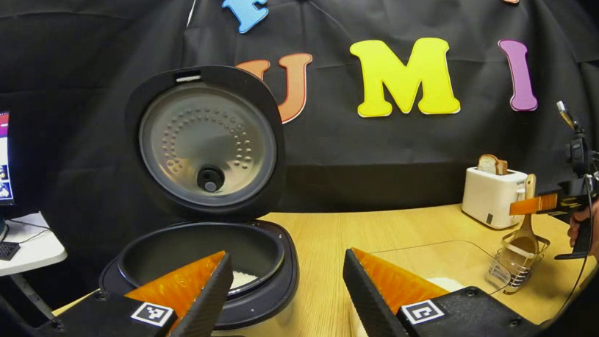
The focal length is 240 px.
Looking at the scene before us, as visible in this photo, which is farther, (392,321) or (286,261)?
(286,261)

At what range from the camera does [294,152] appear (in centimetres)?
78.9

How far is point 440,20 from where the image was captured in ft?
1.683

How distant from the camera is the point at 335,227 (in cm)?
64.9

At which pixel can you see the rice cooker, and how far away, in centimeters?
[260,310], 15.8 centimeters

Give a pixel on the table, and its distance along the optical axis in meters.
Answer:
(330, 243), 0.551 meters

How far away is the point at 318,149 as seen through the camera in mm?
759

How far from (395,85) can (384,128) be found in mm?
157

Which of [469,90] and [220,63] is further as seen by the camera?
[220,63]

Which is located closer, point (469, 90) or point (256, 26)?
point (469, 90)

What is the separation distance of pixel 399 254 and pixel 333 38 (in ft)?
2.507

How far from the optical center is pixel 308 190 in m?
0.790

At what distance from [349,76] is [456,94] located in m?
0.353

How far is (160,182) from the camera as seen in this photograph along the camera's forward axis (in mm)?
314

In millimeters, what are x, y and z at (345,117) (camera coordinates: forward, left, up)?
(714, -148, 182)

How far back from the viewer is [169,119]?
10.79 inches

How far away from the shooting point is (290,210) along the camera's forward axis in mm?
827

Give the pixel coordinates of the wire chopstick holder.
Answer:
(514, 258)

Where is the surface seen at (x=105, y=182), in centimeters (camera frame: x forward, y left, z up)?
(66.3, 73.5, -7.2)

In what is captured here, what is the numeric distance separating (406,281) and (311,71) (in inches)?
30.54
